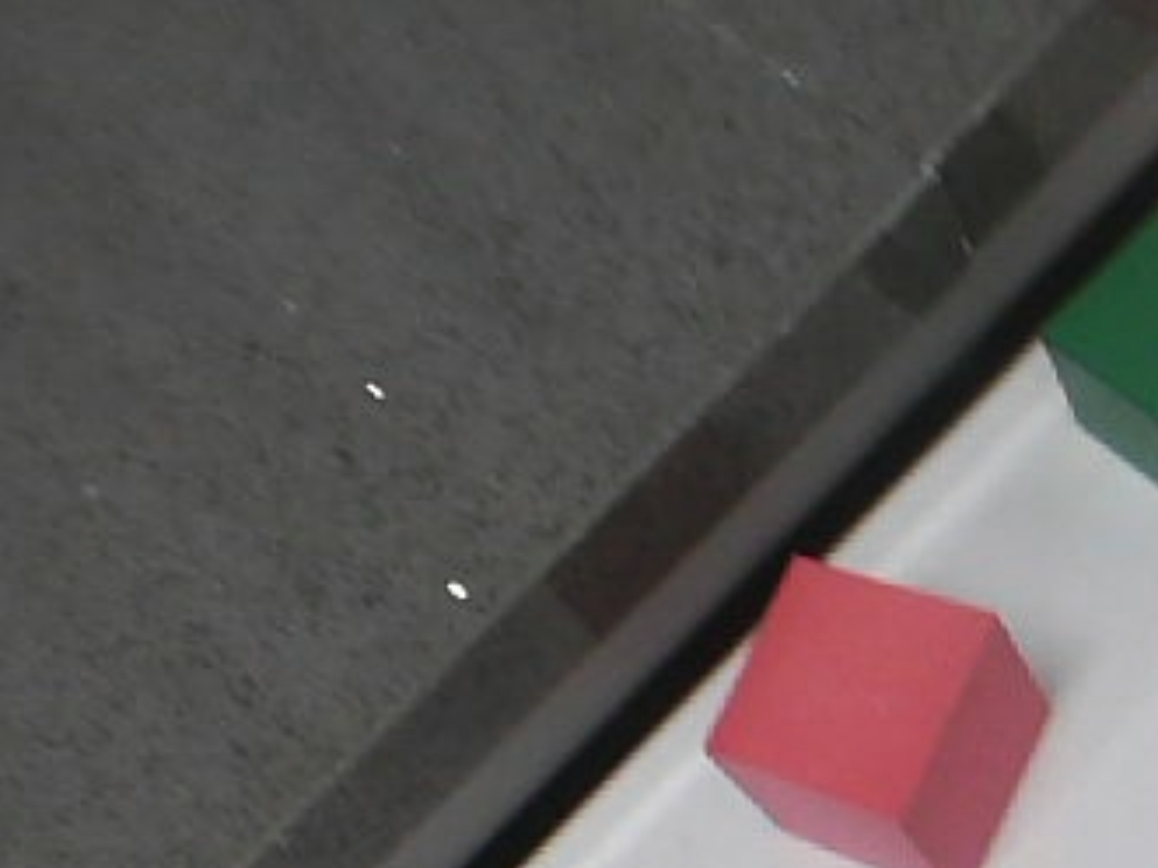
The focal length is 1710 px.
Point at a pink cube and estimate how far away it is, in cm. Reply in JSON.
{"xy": [876, 726], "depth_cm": 42.9}
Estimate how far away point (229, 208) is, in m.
0.581
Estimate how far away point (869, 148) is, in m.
0.463
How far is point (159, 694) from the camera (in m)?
0.493
